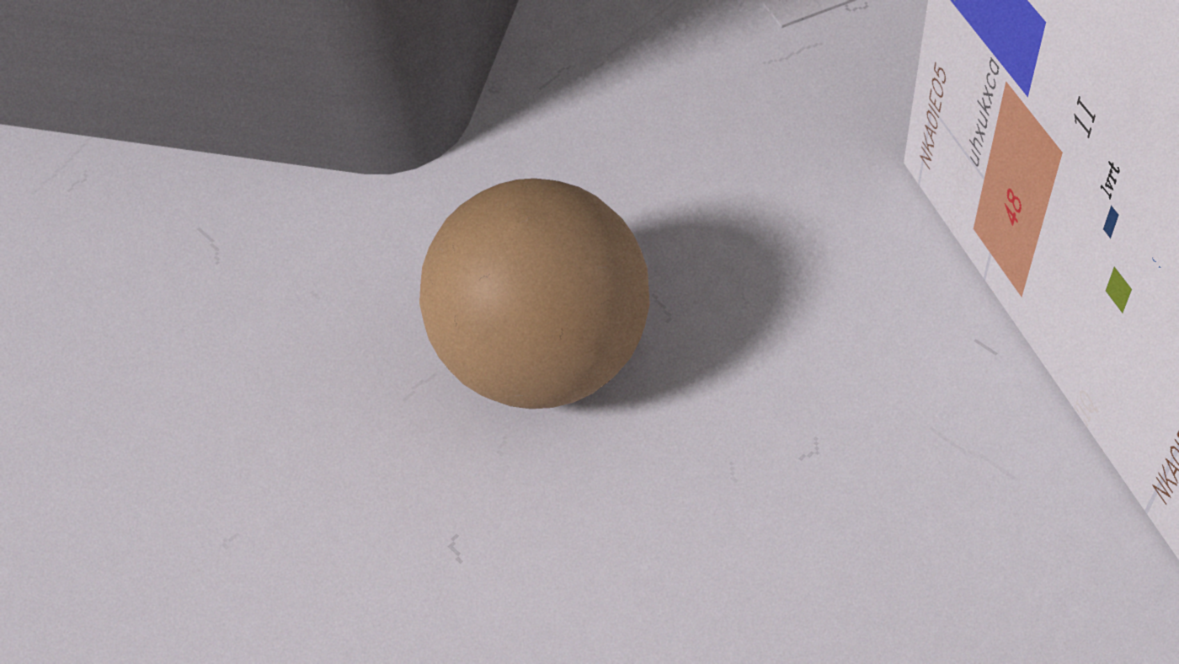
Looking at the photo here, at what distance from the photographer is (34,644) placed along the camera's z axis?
25.2cm

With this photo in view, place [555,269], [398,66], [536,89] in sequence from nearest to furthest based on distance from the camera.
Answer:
[555,269], [398,66], [536,89]

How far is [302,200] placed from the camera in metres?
0.310

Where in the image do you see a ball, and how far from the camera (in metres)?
(534,293), 0.241 metres

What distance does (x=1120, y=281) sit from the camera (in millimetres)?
232

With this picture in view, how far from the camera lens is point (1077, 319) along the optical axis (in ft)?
0.821

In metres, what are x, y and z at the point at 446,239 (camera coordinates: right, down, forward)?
(-0.025, -0.016, 0.251)

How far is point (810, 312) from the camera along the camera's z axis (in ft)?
0.924

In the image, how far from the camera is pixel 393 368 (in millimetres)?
282

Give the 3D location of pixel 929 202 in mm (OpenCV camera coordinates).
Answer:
(71, -27, 296)

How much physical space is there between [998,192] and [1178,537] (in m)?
0.070

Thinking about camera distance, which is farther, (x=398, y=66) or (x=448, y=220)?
(x=398, y=66)

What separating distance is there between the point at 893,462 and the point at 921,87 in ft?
0.250

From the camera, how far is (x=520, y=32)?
0.336 meters

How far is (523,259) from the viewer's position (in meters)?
0.242

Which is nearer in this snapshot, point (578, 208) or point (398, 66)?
point (578, 208)

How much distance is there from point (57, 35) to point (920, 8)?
0.637 feet

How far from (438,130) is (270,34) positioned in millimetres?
43
